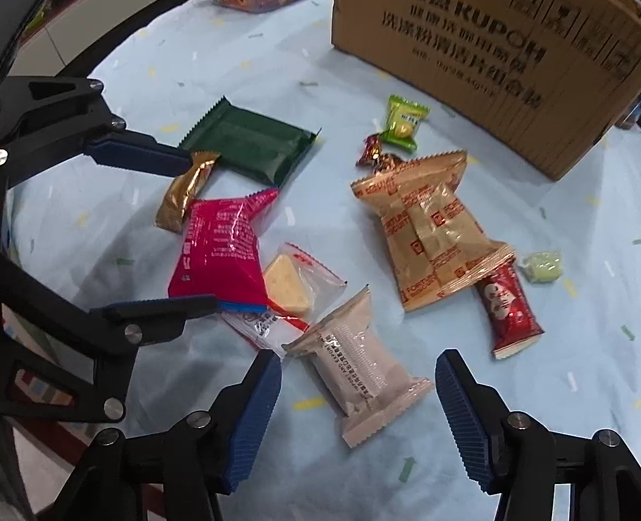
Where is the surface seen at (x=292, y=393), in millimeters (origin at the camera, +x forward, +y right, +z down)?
(159, -15, 68)

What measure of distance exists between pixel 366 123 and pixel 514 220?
0.125 metres

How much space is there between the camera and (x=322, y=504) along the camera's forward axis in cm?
13.6

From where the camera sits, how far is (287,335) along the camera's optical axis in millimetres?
163

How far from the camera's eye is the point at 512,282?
161 mm

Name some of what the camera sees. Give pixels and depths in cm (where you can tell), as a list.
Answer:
- small red bar [506,311]: 15.5 cm
- pale pink packet [359,364]: 14.3 cm
- clear cheese packet [294,284]
- orange biscuit bag [434,231]: 15.5 cm

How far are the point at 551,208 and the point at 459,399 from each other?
190mm

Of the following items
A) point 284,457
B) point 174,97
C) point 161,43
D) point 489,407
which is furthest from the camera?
point 161,43

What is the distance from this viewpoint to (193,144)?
0.213m

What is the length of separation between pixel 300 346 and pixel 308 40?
276 mm

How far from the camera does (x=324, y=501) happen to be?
136mm

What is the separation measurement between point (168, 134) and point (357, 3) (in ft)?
0.585

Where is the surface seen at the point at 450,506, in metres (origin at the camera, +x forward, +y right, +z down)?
(0.131, 0.065, 0.133)

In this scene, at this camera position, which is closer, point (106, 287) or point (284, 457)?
point (284, 457)

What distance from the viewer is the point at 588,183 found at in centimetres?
20.6

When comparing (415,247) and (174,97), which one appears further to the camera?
(174,97)

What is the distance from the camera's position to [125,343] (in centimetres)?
9.7

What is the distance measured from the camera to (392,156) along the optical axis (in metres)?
0.193
